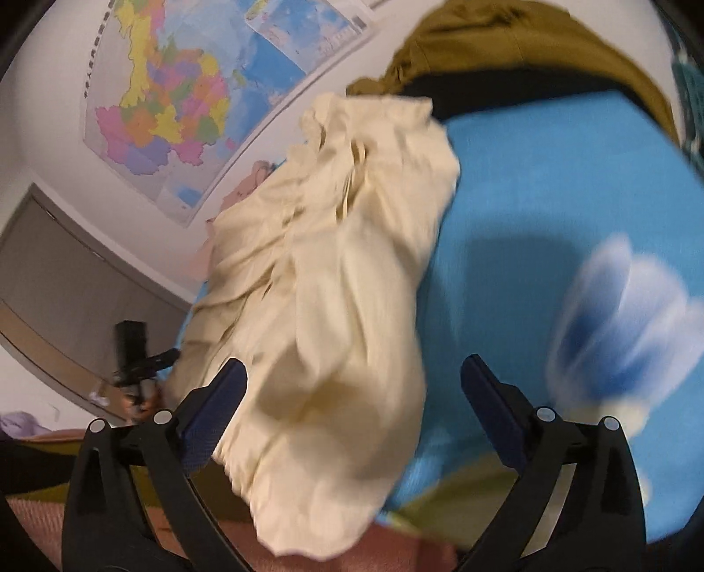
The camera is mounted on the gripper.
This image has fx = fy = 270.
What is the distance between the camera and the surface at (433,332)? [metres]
around 0.162 m
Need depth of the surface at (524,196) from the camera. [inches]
around 6.1 in
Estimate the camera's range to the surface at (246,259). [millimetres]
around 353 mm
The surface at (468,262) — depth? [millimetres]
around 167 mm
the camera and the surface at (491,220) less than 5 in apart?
no
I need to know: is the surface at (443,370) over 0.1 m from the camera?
yes
